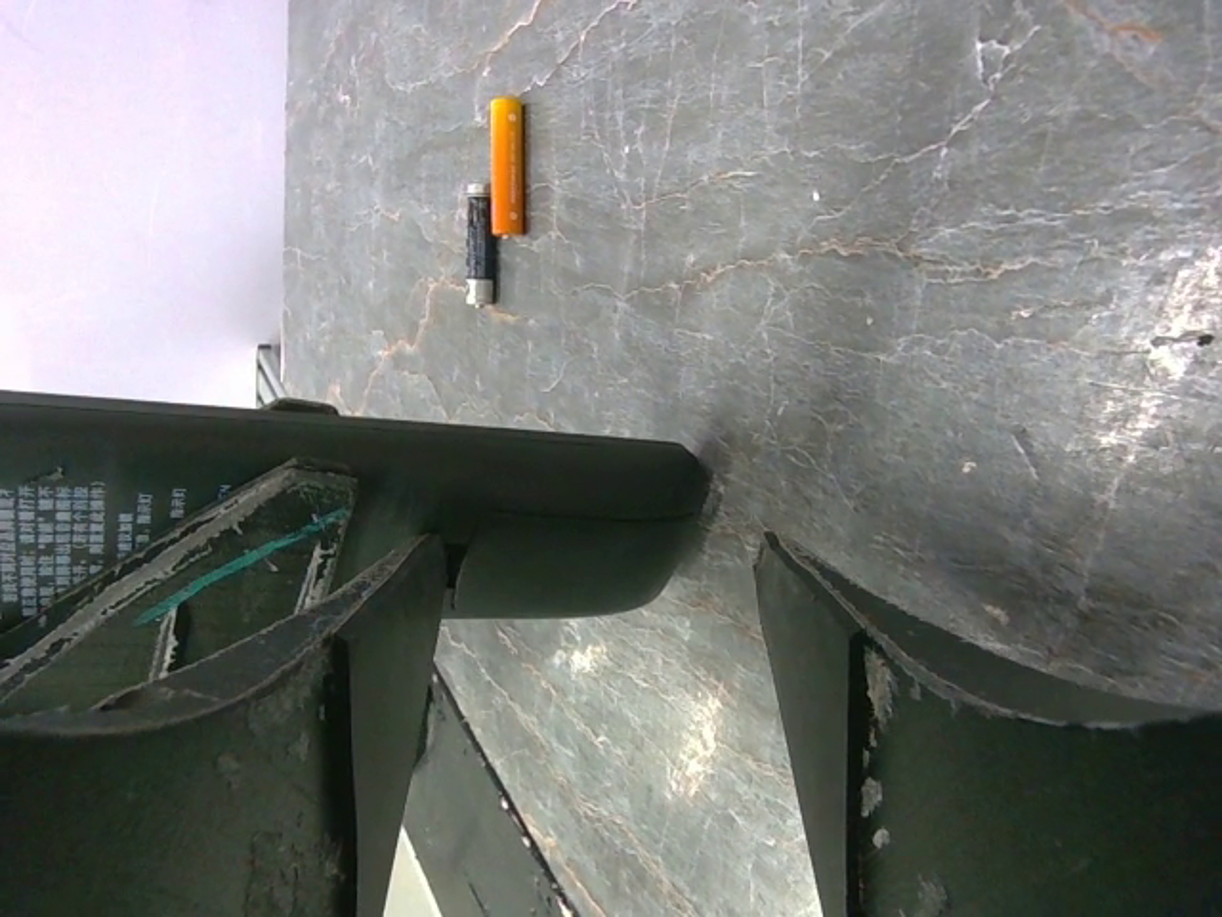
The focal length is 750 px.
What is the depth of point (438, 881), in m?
0.369
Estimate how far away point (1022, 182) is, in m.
0.119
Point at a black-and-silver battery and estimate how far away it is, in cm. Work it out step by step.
Pixel: (482, 243)
Endpoints: (481, 184), (481, 304)
Size in pixels = 304 - 184 = 120 px
Real size ≈ 4.1 cm
Depth = focal length × real size / size in pixels = 750 × 4.1 / 120 = 25.6 cm
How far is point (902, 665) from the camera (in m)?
0.083
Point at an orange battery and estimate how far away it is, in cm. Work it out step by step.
Pixel: (506, 125)
Endpoints: (506, 98), (508, 233)
Size in pixels = √((508 - 506)² + (233 - 98)²) = 135 px
Real size ≈ 4.2 cm
Depth = focal length × real size / size in pixels = 750 × 4.2 / 135 = 23.3 cm
